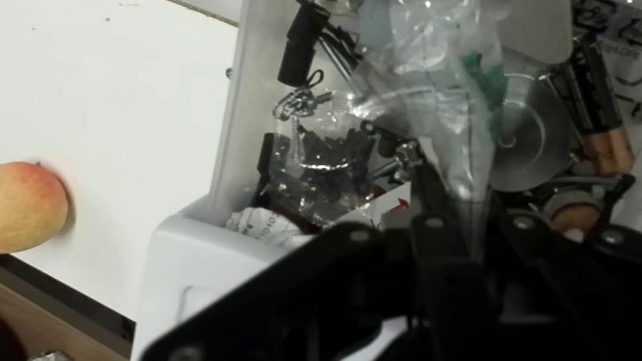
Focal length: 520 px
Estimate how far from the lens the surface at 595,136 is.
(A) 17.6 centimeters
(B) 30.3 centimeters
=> A
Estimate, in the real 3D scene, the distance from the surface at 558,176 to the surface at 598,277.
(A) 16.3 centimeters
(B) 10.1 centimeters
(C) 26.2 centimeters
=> B
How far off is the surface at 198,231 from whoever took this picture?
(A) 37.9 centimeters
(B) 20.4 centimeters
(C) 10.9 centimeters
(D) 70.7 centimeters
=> B
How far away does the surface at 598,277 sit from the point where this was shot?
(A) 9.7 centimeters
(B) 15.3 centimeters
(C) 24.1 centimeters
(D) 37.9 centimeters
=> A
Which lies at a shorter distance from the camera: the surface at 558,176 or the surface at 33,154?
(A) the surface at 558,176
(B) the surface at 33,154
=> A
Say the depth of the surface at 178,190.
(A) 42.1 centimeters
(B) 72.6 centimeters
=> A
